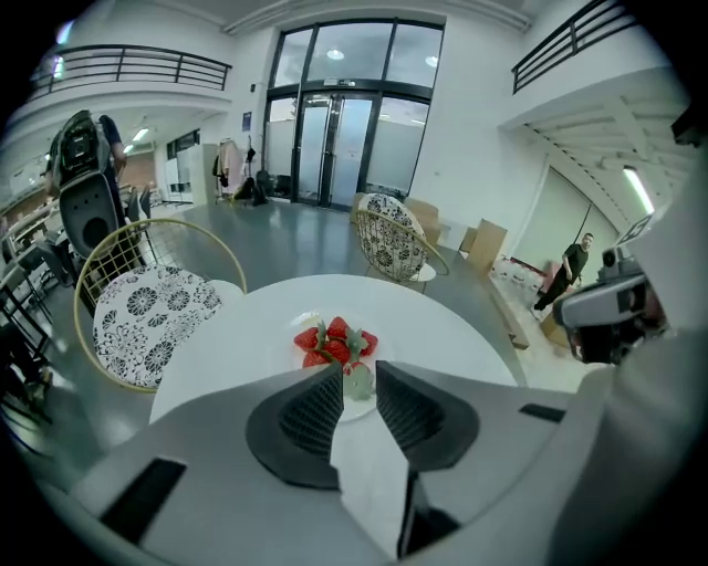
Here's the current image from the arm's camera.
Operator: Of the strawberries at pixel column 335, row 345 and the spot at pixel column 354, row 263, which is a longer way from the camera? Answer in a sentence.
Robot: As for the strawberries at pixel column 335, row 345 and the spot at pixel column 354, row 263, the farther away is the spot at pixel column 354, row 263.
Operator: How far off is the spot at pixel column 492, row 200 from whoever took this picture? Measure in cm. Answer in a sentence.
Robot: The depth at the spot at pixel column 492, row 200 is 238 cm.
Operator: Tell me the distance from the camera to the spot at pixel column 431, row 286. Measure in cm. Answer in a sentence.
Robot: Relative to the camera, the spot at pixel column 431, row 286 sits at a depth of 181 cm.
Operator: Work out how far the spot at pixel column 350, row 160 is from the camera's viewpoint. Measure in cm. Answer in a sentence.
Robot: In this image, the depth of the spot at pixel column 350, row 160 is roughly 295 cm.
